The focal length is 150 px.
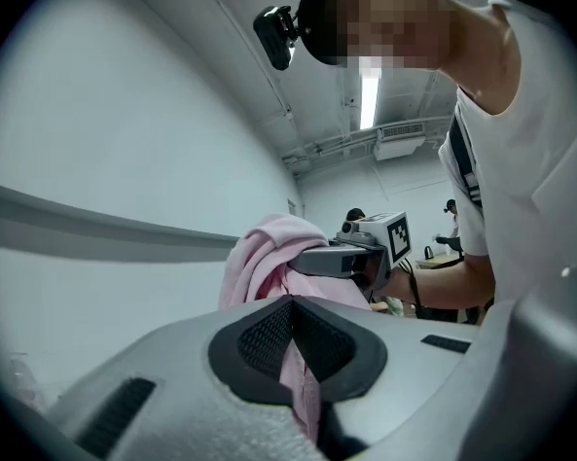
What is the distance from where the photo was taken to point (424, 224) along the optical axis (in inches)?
87.20

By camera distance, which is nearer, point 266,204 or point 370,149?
point 266,204

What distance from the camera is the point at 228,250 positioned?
3.612ft

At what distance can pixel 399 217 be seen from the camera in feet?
0.580

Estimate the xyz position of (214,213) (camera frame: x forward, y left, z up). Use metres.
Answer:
(0.856, 0.458, 0.103)

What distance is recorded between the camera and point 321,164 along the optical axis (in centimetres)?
300.1

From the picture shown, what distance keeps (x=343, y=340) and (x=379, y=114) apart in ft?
10.242

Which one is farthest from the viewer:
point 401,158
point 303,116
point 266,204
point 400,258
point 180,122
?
point 401,158

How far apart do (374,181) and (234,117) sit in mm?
2690

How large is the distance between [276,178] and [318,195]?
121.9cm

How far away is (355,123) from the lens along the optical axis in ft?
6.673

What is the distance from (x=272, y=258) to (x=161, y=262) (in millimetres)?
804

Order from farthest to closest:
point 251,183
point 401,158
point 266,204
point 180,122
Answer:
point 401,158 > point 266,204 > point 251,183 > point 180,122

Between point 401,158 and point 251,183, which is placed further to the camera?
point 401,158

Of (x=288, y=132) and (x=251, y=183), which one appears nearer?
(x=251, y=183)

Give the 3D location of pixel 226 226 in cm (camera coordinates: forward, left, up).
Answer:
(93.2, 41.1, 2.7)

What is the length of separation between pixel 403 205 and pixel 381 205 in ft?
1.447

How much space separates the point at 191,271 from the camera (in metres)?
0.769

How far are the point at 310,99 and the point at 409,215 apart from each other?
2.640 meters

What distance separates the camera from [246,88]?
4.081ft

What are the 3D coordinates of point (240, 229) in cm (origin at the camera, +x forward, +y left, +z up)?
(107.2, 35.5, 1.0)

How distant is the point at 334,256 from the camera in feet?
0.515

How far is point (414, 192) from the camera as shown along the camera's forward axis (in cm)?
233.0
